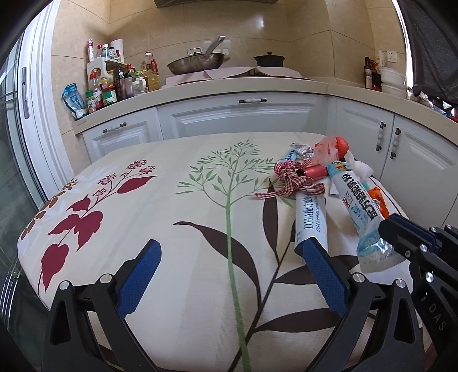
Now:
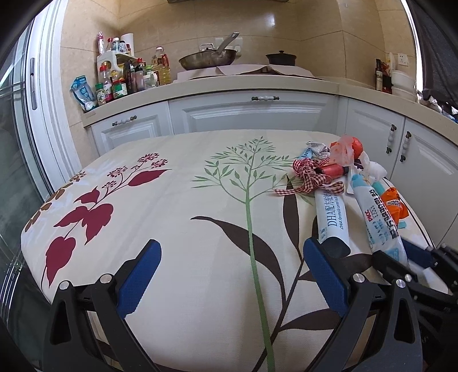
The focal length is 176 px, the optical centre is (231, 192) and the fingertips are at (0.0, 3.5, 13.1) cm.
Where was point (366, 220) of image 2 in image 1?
[346, 222]
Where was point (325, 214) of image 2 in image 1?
[302, 216]
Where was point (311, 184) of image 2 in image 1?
[292, 187]
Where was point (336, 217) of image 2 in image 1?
[313, 220]
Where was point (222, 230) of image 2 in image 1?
[202, 235]
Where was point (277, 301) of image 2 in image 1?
[253, 303]
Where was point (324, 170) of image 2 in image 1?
[306, 172]
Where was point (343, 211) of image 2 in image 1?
[322, 213]
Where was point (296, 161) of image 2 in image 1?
[277, 164]
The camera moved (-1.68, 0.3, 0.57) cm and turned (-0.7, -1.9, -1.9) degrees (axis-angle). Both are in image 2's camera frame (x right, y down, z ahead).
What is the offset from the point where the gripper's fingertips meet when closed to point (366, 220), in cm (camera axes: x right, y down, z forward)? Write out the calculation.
Same point in image 1: (346, 222)
Lens distortion: too large to triangulate
Depth by eye ≈ 13.8 cm
Right of the camera ≈ 13.7 cm
Down from the camera ≈ 2.9 cm
Offset = (right, down, depth) - fingertips = (13.7, 2.9, 13.8) - (0.0, 3.5, 13.1) = (13.7, -0.6, 0.7) cm
If I closed now, would that point be between the fingertips? no
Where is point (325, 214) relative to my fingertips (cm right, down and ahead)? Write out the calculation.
Same point in image 1: (302, 216)
Lens distortion: too large to triangulate
Depth by eye ≈ 15.2 cm
Right of the camera ≈ 9.1 cm
Down from the camera ≈ 2.1 cm
Offset = (right, down, depth) - fingertips = (9.1, 2.1, 15.2) - (0.0, 3.5, 13.1) = (9.1, -1.4, 2.1) cm
If I closed now, would that point be between the fingertips? no
